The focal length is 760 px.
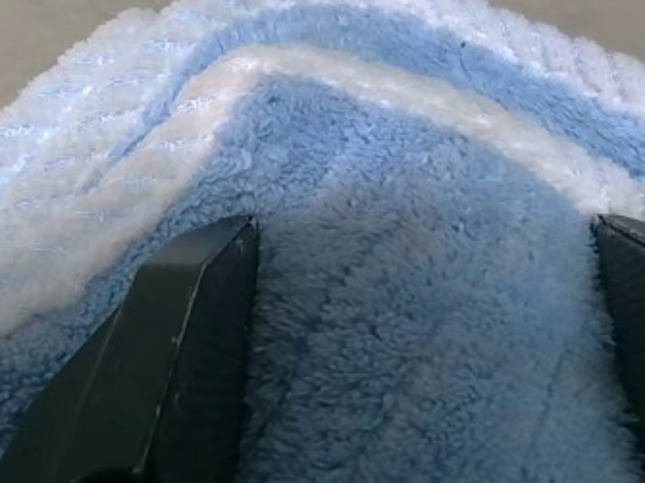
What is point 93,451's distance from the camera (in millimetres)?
63

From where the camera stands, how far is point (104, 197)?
0.100 metres

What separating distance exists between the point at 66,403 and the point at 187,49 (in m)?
0.063

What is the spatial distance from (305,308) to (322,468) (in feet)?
0.066

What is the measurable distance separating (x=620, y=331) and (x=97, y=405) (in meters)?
0.060

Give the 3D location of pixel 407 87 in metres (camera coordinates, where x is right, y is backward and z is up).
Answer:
(0.013, -0.112, 0.023)

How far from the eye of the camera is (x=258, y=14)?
0.115 meters

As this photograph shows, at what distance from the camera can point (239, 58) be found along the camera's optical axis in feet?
0.364

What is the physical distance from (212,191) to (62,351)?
0.029 m

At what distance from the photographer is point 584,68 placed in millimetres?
115

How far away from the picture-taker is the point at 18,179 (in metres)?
0.102

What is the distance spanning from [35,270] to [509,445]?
57 mm

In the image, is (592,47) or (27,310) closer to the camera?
(27,310)

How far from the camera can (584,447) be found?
0.276ft

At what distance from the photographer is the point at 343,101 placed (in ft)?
0.361

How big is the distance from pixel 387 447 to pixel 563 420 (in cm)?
2.0

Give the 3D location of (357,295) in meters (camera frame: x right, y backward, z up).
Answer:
(0.004, -0.097, -0.007)

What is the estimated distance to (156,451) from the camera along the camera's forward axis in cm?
6.4

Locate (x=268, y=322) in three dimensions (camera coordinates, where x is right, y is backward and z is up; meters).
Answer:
(-0.007, -0.096, -0.010)

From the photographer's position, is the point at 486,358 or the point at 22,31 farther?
the point at 22,31
